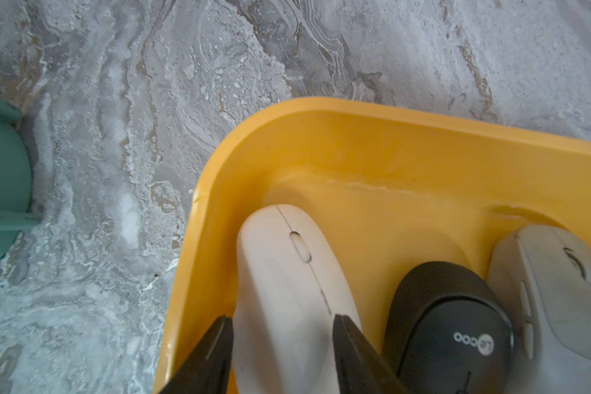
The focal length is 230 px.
**Question:** Turn this picture upside down. Is the black mouse at x=449, y=341 then on the left or right of the white plastic computer mouse at x=294, y=291?
**Answer:** left

**Question:** Measured horizontally, which side edge of the photo is a shorter distance from the black mouse at x=449, y=341: left or right?
**Answer:** right

